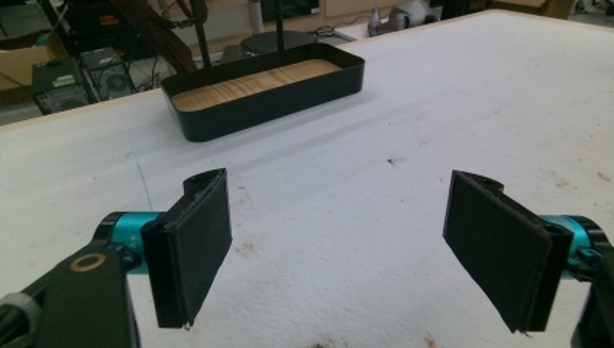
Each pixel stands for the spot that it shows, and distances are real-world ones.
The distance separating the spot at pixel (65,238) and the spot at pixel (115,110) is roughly 183 millimeters.
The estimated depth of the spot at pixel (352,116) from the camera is 299 millimeters.
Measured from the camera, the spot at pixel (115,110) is 331 millimeters away.
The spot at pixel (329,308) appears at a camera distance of 151 millimeters.
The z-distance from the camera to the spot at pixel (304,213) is 202 millimeters.
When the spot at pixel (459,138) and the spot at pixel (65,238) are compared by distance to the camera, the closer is the spot at pixel (65,238).
